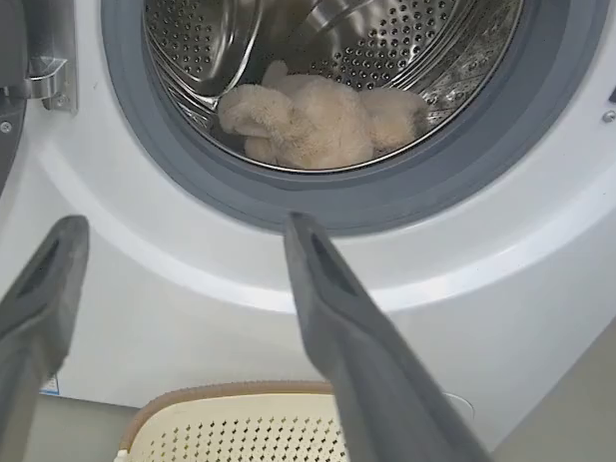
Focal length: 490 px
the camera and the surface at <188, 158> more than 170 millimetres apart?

yes

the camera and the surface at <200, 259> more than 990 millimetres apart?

no

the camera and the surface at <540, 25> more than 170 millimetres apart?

yes

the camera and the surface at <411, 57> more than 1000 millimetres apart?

no

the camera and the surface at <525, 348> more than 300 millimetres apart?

yes

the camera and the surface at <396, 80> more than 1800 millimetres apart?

no

